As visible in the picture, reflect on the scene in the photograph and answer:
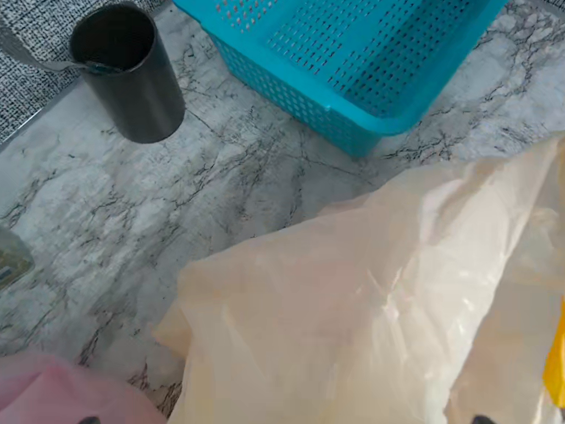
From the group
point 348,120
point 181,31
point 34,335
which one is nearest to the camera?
point 348,120

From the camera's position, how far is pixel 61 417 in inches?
8.66

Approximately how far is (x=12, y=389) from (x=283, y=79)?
11.12 inches

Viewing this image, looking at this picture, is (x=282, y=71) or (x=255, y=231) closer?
(x=282, y=71)

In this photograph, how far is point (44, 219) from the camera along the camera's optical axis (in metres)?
0.36

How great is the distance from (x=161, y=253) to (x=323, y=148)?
193 mm

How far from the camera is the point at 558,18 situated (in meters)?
0.46

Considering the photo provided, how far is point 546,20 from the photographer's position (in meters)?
0.46

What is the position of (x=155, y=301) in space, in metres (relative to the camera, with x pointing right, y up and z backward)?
(-0.116, -0.078, -0.333)

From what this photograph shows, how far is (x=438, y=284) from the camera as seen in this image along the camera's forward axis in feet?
0.40

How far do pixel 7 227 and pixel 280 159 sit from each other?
27.9 centimetres

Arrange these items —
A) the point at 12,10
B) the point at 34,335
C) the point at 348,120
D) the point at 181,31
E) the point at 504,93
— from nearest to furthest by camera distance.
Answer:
the point at 348,120 → the point at 34,335 → the point at 12,10 → the point at 504,93 → the point at 181,31

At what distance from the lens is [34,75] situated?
0.42 metres

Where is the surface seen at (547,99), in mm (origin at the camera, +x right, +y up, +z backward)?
(294, 116, -418)

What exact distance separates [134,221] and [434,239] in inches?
12.04

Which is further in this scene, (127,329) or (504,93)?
(504,93)

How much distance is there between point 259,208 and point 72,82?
285 mm

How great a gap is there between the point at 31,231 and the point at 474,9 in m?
0.55

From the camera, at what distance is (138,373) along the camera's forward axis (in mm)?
311

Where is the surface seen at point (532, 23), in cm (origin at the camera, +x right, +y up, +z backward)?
(30.3, 21.3, -46.0)

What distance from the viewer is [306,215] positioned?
365 millimetres

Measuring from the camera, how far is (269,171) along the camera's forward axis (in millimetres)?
382

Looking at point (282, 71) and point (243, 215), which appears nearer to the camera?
point (282, 71)
